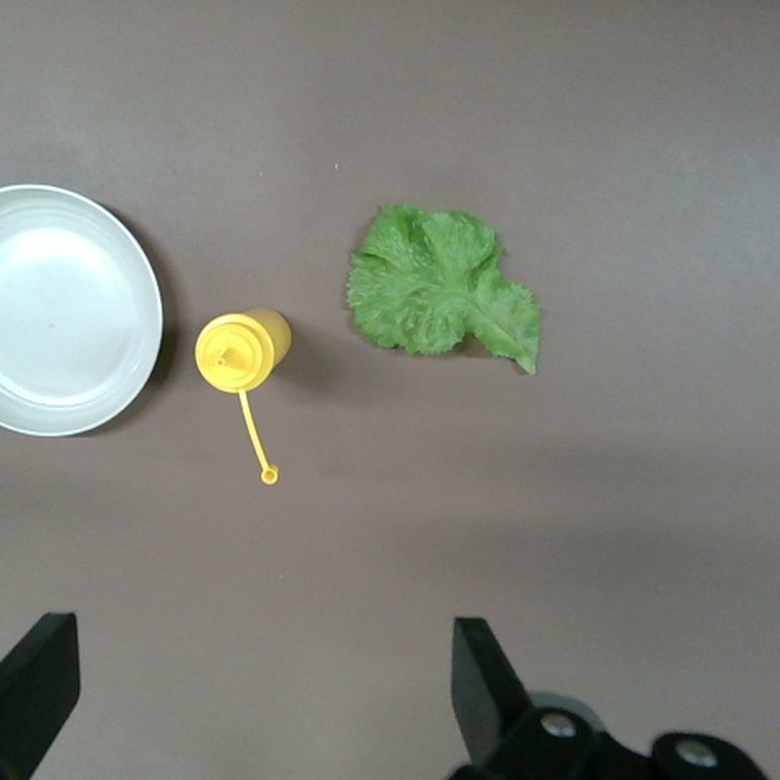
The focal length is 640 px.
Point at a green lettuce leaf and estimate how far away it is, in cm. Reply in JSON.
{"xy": [442, 301], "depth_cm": 49.2}
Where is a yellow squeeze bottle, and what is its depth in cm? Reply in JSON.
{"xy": [240, 351], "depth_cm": 37.2}
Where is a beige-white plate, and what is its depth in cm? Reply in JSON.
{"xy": [38, 308], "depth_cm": 52.4}
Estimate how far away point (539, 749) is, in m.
0.098
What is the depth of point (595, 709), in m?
0.565
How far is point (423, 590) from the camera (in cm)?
55.3
